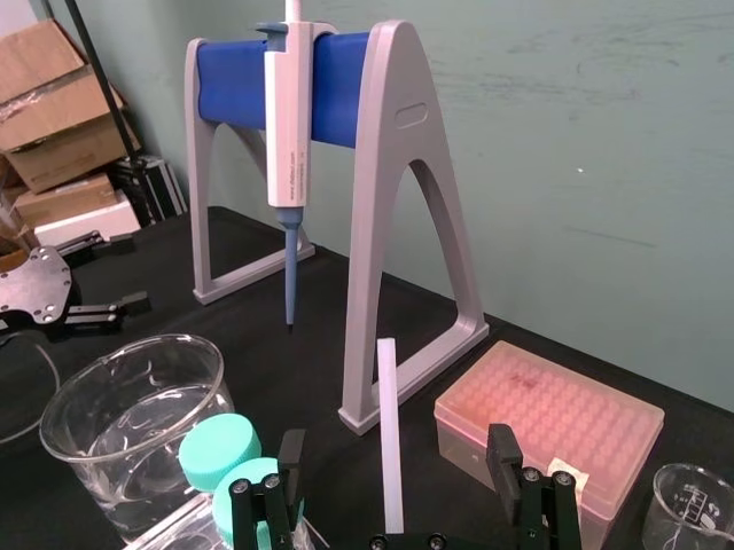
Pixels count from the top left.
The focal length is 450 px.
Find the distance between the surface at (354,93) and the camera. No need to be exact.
29 centimetres, roughly.
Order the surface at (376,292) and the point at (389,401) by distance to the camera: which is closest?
The point at (389,401), I think.
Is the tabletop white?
No, it's black
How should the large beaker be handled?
Gently, since it's glass
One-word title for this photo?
Laboratory
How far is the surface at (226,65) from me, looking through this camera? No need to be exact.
About 40 centimetres.
